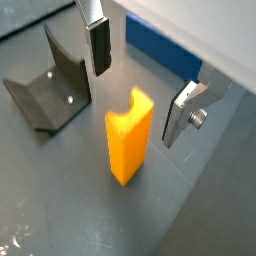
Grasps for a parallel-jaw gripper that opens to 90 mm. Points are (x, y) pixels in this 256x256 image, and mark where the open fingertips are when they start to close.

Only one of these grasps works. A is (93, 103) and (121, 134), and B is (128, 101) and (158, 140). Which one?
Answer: B

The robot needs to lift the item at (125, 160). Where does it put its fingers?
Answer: [[104, 168], [154, 108]]

